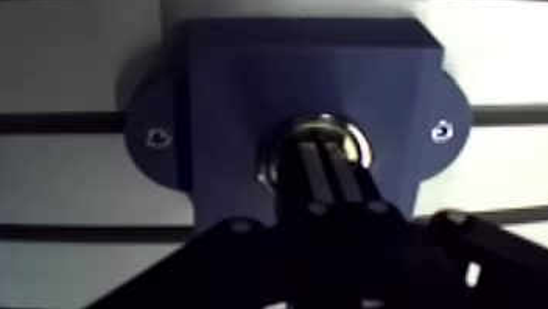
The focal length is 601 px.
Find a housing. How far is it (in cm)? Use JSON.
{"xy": [234, 83], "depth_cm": 17.0}
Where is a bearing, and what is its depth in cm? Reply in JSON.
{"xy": [357, 141], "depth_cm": 17.5}
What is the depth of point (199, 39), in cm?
17.0
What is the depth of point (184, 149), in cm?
19.3
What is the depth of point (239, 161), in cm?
18.2
